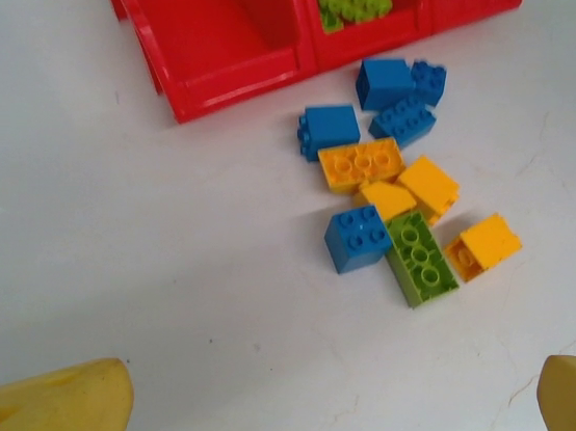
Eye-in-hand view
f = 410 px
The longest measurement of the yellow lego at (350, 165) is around 6.3 cm.
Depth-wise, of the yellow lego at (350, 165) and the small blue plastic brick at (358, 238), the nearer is the small blue plastic brick.
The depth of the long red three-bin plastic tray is 36.3 cm.
